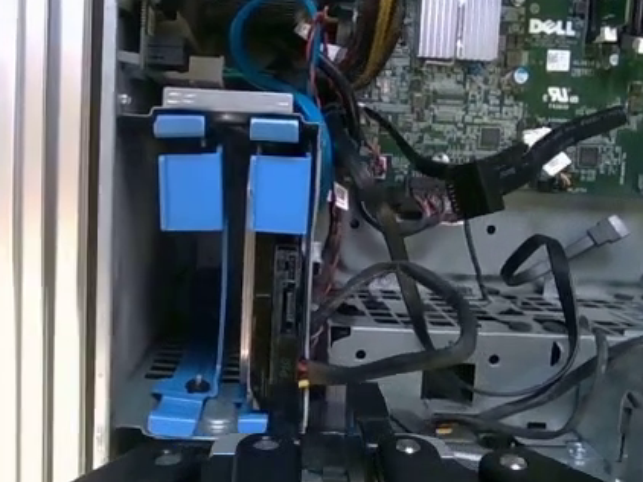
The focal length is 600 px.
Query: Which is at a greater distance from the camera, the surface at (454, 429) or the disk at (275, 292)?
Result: surface at (454, 429)
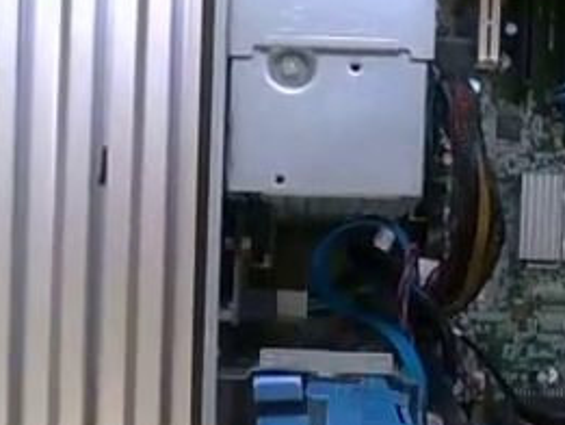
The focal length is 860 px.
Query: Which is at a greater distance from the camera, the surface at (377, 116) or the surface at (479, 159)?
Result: surface at (479, 159)
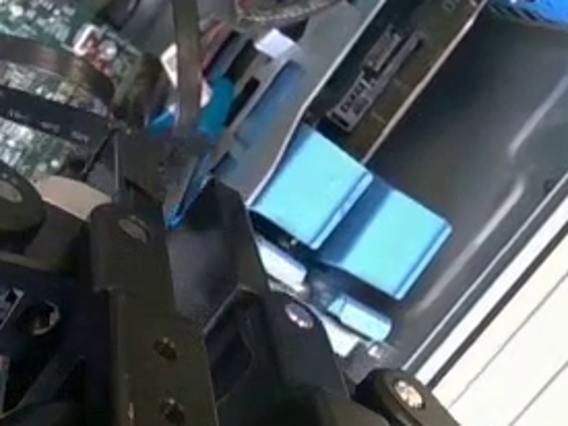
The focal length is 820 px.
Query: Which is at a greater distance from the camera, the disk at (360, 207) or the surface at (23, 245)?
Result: disk at (360, 207)
